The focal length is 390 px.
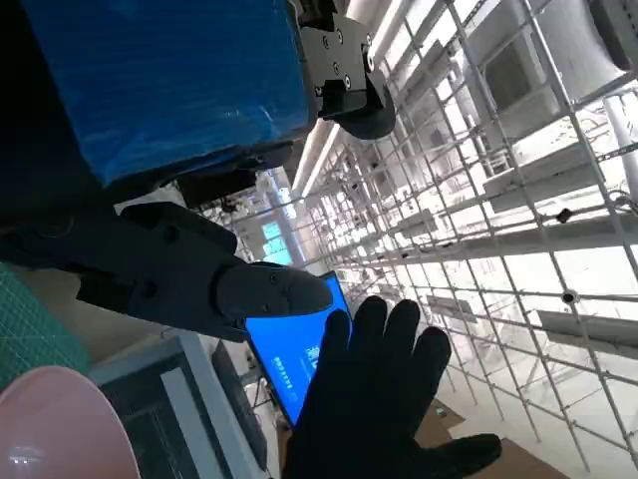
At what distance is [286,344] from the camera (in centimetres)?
109.1

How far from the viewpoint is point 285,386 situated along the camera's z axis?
3.617 feet

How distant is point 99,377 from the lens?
3.289 ft

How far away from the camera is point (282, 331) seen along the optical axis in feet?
3.559

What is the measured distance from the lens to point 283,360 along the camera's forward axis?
1.094 meters

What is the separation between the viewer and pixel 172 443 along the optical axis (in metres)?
1.043

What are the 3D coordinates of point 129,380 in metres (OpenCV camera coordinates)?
(-0.492, 0.362, 1.012)

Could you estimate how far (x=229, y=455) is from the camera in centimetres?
97.5

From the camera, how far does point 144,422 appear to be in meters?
1.030

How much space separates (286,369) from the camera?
1.098m
